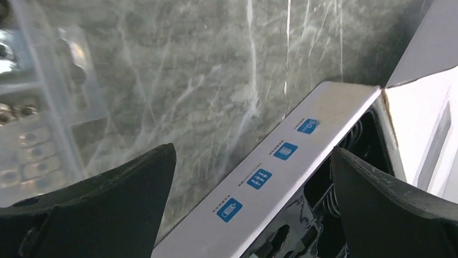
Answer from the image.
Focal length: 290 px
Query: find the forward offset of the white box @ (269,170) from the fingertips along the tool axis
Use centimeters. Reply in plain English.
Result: The forward distance from the fingertips along the gripper's pointing direction to the white box @ (269,170) is 2.3 cm.
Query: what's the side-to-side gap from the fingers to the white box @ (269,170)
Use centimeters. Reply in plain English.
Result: The sideways correction needed to align the end effector with the white box @ (269,170) is 1.0 cm to the right.
